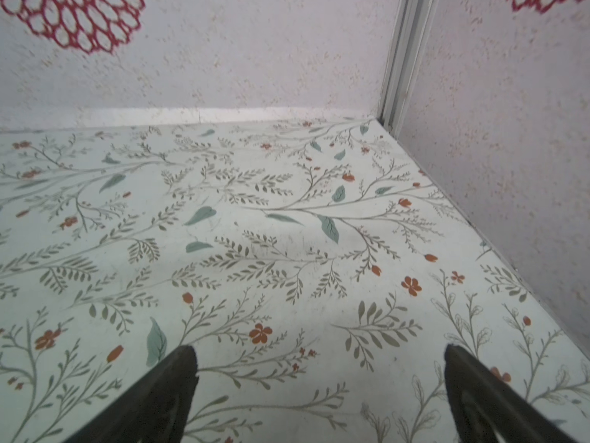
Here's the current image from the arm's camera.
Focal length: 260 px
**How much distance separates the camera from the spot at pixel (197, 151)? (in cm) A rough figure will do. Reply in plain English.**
From where the picture was taken, the spot at pixel (197, 151) is about 35 centimetres away.

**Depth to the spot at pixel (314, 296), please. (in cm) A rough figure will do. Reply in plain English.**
The estimated depth of the spot at pixel (314, 296) from the camera is 21 centimetres.

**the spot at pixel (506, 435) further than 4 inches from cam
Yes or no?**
no

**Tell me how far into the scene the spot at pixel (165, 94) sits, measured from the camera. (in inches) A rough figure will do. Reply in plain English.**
The camera sees the spot at pixel (165, 94) at a depth of 17 inches.

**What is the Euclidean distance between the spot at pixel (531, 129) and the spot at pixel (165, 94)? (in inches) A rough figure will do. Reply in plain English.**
The direct distance between the spot at pixel (531, 129) and the spot at pixel (165, 94) works out to 19 inches.

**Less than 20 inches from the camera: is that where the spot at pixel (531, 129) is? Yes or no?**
yes

